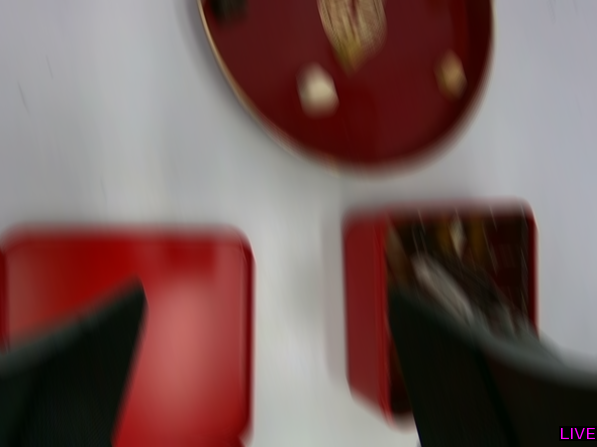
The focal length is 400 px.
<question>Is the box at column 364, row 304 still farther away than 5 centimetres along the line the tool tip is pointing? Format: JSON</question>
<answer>{"estimate": true}</answer>
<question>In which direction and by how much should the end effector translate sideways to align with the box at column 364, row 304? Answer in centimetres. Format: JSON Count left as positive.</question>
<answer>{"left_cm": -8.2}</answer>
